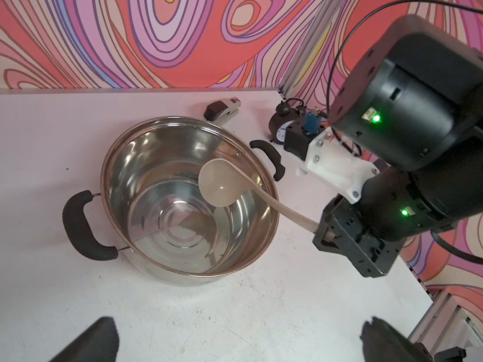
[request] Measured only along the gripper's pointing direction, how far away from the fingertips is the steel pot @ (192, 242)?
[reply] 11.7 inches
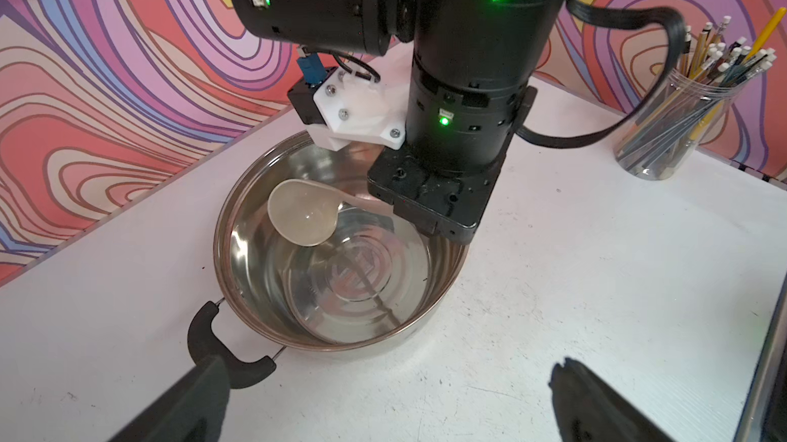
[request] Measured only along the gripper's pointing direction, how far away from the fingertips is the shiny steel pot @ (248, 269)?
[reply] 8.5 inches
